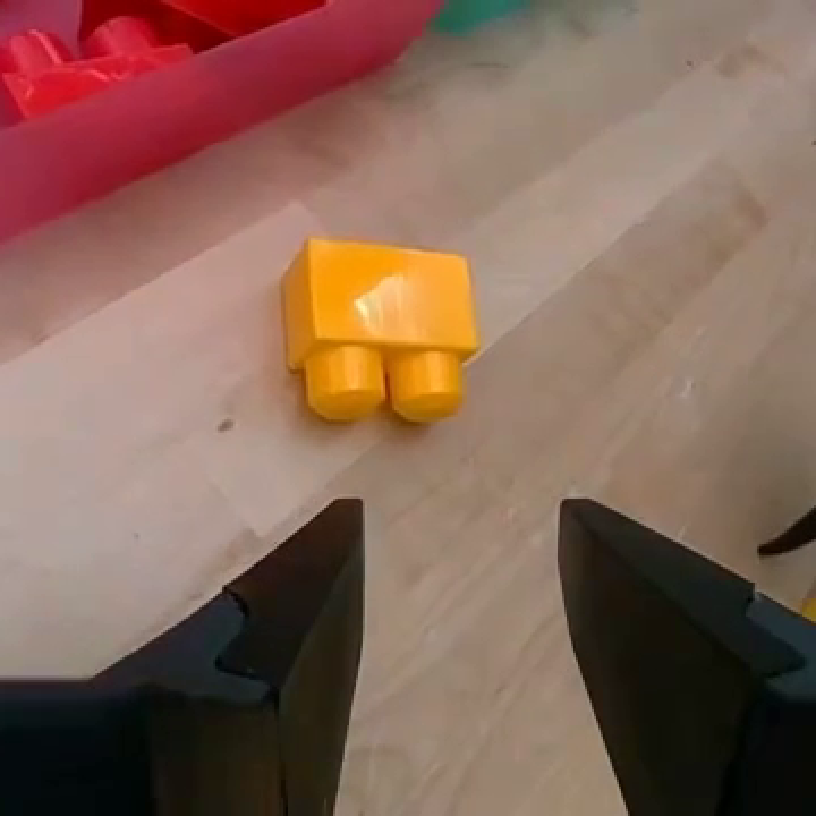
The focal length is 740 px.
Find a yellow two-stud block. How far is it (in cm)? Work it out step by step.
Pixel: (377, 298)
Edges: (286, 329), (474, 329)
Span in the image = 474 − 286 = 188 px
Actual span ≈ 6.9 cm
Distance = focal length × actual span / span in the image = 740 × 6.9 / 188 = 27.2 cm
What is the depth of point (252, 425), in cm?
26.0
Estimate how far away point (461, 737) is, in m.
0.258
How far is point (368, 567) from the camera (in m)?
0.262
